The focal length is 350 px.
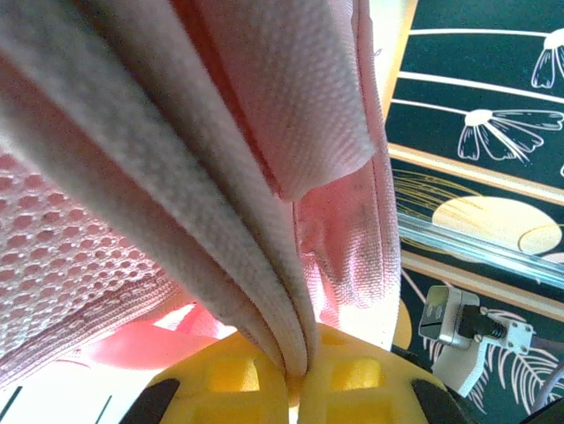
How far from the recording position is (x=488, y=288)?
82.7 centimetres

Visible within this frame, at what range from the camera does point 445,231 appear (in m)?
0.863

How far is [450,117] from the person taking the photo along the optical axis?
22.13 inches

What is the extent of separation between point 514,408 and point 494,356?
0.101m

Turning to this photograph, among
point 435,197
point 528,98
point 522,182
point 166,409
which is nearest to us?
point 166,409

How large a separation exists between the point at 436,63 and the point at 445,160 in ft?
0.718

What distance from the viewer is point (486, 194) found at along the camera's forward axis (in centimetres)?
69.2

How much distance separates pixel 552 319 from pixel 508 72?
2.039 feet

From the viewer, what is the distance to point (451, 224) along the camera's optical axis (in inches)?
32.96

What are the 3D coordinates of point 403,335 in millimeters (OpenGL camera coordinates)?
(279, -284, -798)

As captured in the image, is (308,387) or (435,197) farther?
(435,197)

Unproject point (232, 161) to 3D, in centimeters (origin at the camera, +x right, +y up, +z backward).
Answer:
(-0.9, 0.9, -6.5)

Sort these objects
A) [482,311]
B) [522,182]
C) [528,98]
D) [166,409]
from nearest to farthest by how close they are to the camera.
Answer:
[166,409], [482,311], [528,98], [522,182]

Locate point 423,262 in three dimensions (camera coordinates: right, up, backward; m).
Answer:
(0.353, -0.125, -0.869)

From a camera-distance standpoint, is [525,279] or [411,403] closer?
[411,403]

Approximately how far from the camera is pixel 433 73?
0.506m

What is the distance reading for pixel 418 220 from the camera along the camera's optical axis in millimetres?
878

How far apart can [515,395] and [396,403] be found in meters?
0.877

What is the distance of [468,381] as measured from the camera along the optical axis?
0.245 metres

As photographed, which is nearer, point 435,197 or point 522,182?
point 522,182

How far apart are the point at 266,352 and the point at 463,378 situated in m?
0.231

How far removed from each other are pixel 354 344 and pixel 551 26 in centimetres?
48.9

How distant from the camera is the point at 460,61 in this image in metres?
0.473
